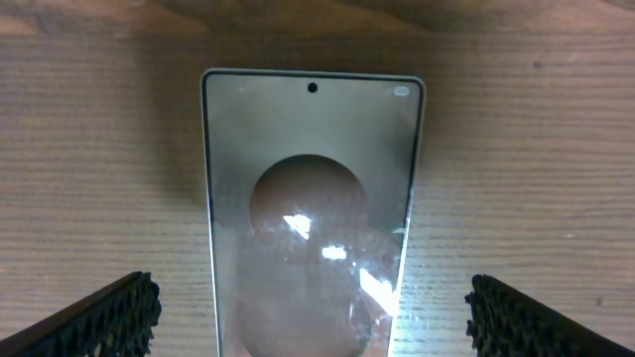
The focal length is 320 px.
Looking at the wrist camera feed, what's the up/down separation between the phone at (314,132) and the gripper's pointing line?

up by 3.6cm

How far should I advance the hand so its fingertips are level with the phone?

4.3cm

